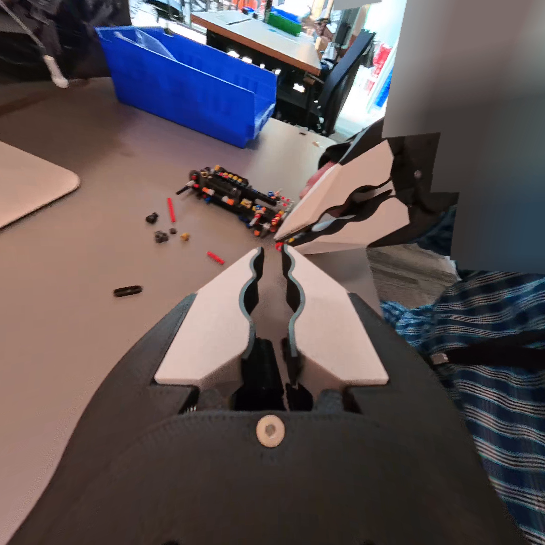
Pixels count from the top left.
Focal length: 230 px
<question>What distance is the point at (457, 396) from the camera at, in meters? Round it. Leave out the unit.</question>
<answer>0.20</answer>
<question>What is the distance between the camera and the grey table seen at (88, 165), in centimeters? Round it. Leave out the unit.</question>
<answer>32</answer>
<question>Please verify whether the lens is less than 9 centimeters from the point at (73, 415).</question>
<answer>no</answer>
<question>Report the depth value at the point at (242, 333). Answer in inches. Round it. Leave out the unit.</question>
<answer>3</answer>
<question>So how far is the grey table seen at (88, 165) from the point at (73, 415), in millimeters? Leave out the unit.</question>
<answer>321</answer>
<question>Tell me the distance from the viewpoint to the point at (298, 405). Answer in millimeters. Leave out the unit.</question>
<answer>206</answer>
